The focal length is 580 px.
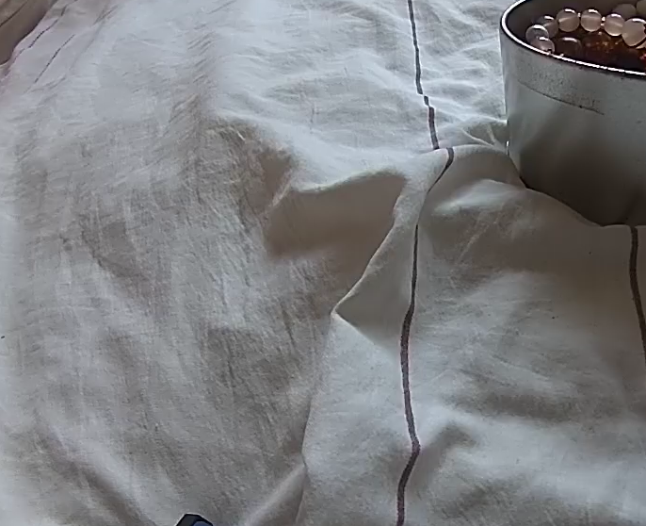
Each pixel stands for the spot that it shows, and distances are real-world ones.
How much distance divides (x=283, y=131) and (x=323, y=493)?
4.31 inches

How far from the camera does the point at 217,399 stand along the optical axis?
121 millimetres

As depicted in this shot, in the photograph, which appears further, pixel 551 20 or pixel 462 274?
pixel 551 20

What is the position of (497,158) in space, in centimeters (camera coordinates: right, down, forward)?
(4.5, -2.9, 14.9)

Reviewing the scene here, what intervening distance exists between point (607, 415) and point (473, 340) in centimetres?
3.3

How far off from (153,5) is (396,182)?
322mm

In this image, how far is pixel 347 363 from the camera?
4.23 inches

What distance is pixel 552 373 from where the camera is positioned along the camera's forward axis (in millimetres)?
112

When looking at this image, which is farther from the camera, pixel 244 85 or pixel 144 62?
pixel 144 62

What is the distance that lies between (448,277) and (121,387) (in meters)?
0.081

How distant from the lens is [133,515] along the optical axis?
0.349 feet

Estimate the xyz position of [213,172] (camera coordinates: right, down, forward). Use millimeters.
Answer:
(-32, -27, 166)

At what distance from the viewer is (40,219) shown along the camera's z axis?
0.189 m

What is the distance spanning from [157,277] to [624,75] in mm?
126

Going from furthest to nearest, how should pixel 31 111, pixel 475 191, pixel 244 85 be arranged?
pixel 31 111 > pixel 244 85 > pixel 475 191

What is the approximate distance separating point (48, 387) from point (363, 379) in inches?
3.36

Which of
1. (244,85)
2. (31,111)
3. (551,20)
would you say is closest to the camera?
(551,20)

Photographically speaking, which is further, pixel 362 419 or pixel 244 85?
pixel 244 85

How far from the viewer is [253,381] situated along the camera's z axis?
0.398 ft

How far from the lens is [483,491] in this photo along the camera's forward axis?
0.097 metres

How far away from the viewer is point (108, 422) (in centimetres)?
12.4

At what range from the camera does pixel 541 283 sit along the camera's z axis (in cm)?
12.6

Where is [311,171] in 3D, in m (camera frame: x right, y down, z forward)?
(-0.003, -0.023, 0.147)
